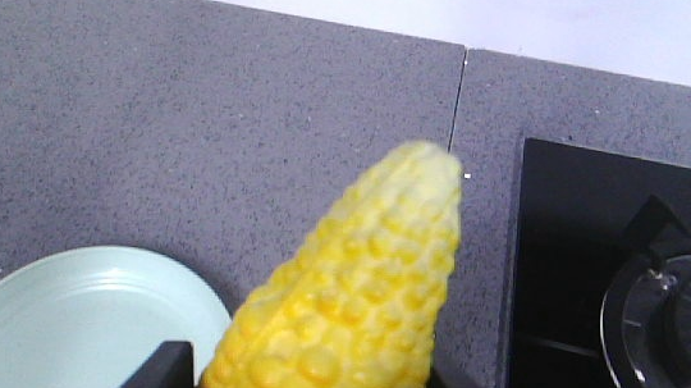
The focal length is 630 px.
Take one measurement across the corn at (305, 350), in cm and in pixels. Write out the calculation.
Physical size ≈ 3.5 cm
Opposite edges: (226, 334), (426, 376)
Size in pixels = √((426 - 226)² + (376 - 334)²) = 204 px
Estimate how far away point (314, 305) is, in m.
0.101
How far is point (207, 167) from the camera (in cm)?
52.7
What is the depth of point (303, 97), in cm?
57.2
